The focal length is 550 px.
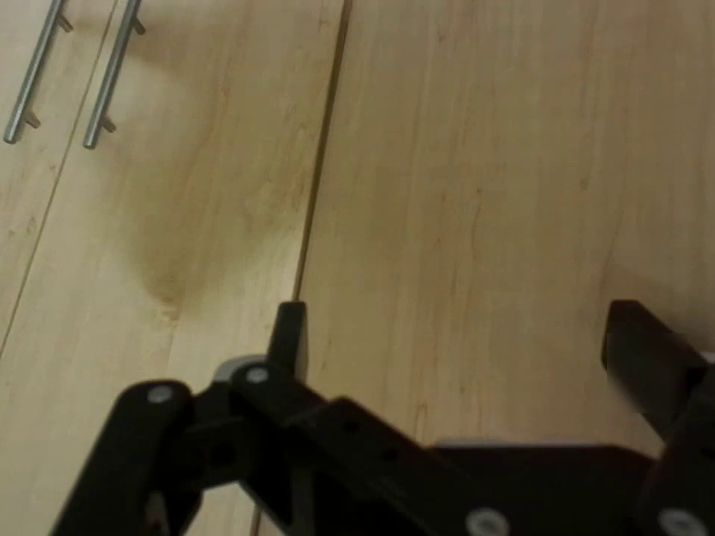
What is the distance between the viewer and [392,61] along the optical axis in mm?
560

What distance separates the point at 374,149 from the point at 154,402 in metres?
0.46

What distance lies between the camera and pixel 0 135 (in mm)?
594

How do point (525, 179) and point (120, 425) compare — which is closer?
point (120, 425)

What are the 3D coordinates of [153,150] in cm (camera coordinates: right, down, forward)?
(-21.1, -12.2, 56.5)

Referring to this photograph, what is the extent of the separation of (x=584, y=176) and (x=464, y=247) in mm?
130

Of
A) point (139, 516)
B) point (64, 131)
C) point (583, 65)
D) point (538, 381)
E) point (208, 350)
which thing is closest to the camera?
point (139, 516)

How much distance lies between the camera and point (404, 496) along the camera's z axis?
7.4 centimetres

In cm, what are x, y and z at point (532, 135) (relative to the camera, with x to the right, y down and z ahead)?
(16.6, -12.7, 52.2)

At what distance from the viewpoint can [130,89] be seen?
595mm

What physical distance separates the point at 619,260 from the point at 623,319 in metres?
0.36

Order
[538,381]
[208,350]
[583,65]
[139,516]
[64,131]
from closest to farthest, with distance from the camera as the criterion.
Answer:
[139,516]
[538,381]
[208,350]
[583,65]
[64,131]

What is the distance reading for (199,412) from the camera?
11.0 centimetres

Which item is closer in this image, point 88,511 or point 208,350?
point 88,511

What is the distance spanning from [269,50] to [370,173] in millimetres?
188

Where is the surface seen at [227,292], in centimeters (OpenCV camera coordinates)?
(-12.0, 2.3, 50.6)

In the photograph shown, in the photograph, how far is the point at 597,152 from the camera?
0.51 m

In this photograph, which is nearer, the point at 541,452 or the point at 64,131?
the point at 541,452

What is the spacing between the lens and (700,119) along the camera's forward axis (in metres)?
0.51

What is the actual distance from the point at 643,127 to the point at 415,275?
25.7cm

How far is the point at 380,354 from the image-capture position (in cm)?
47.2

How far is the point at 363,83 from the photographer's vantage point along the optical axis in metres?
0.56

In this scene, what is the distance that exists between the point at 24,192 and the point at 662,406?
0.61 m
